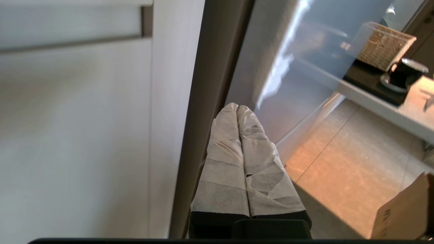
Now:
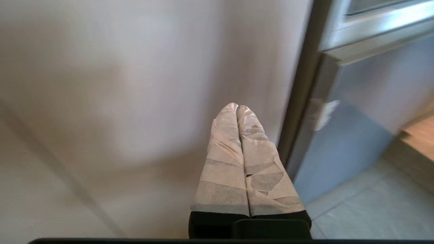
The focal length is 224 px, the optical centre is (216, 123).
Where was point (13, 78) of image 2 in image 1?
out of view
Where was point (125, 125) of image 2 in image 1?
out of view
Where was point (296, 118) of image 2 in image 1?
[184, 215]
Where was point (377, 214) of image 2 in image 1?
out of view
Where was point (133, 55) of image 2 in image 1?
out of view
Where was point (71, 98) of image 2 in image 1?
out of view
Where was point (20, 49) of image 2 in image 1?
out of view
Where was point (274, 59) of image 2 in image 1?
[146, 190]
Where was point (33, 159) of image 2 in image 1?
out of view
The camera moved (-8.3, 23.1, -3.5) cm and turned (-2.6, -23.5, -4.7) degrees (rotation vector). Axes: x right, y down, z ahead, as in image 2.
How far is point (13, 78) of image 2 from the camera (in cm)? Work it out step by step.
In image 1: out of view, so can't triangulate
Estimated depth ≈ 27.3 cm
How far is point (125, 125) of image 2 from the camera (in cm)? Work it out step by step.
In image 1: out of view, so can't triangulate
Estimated depth ≈ 39.3 cm
